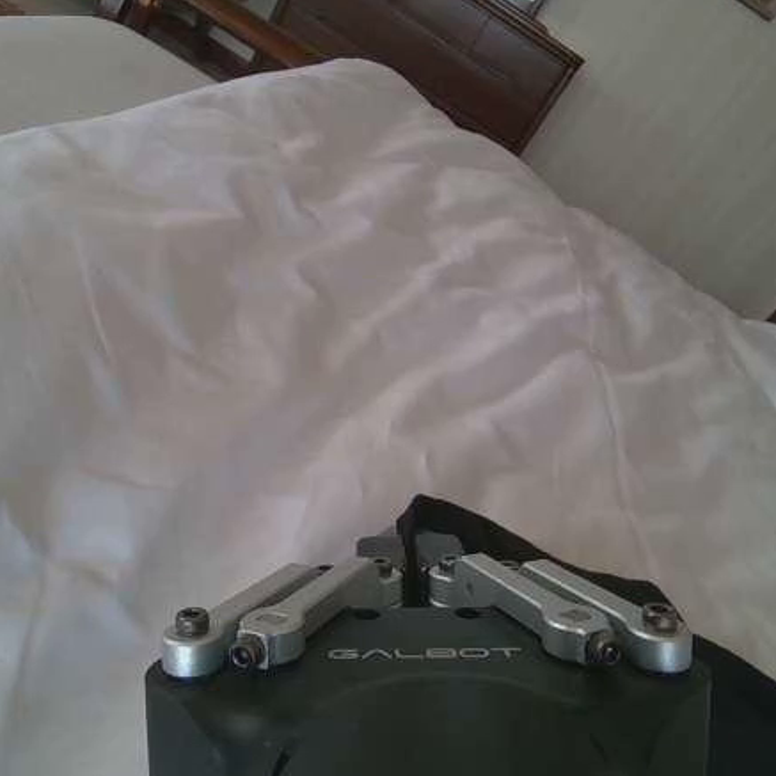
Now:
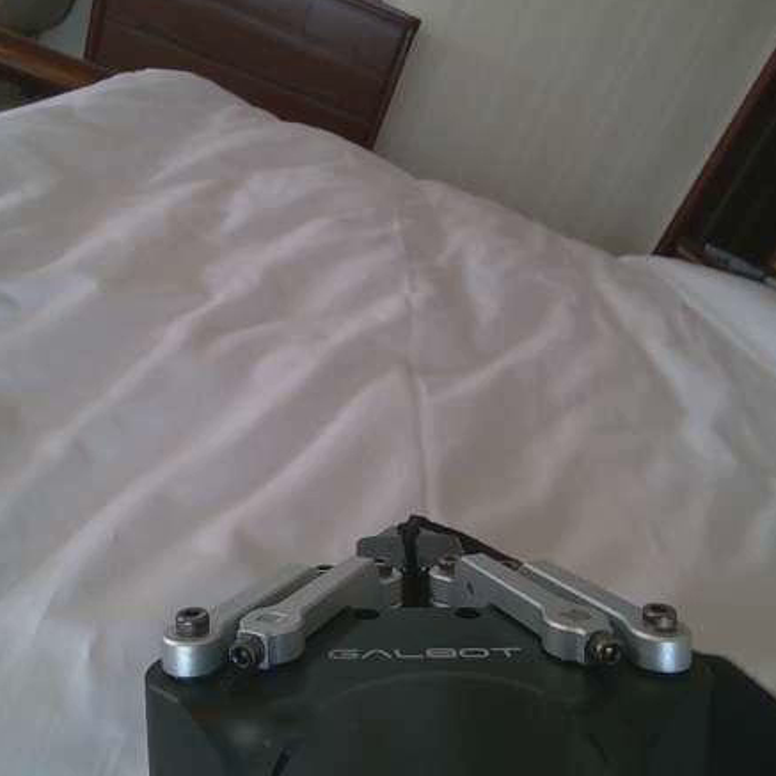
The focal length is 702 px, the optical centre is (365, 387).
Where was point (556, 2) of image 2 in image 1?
[717, 67]
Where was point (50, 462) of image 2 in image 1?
[359, 341]
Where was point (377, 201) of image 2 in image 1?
[548, 215]
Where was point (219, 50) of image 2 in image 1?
[387, 52]
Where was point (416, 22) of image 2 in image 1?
[579, 61]
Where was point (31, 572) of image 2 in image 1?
[362, 408]
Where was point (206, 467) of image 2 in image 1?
[460, 377]
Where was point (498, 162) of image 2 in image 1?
[623, 209]
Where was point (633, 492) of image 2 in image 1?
[765, 497]
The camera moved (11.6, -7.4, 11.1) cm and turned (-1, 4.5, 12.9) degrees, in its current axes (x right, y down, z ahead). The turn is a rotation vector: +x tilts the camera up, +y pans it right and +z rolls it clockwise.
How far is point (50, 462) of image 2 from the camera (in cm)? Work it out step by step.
In image 1: (359, 341)
Lens distortion: small
Without the rotation = (359, 341) rotated by (1, -4.5, -12.9) degrees = (293, 337)
Parallax in x = 293 - 50 = 243 px
Pixels from centre = 293 - 365 = -72 px
Depth = (focal length * move right - pixels from centre * move ahead) / parallax = (702 * 11.6 - (-72) * 11.1) / 243 = (8143.2 - (-799.2)) / 243 = 8942.4 / 243 = 36.8 cm
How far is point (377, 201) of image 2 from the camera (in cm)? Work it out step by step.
In image 1: (548, 215)
Lens distortion: small
Without the rotation = (548, 215) rotated by (1, -4.5, -12.9) degrees = (448, 175)
Parallax in x = 448 - 377 = 71 px
Pixels from centre = 448 - 365 = 83 px
Depth = (focal length * move right - pixels from centre * move ahead) / parallax = (702 * 11.6 - 83 * 11.1) / 71 = (8143.2 - 921.3) / 71 = 7221.9 / 71 = 101.7 cm
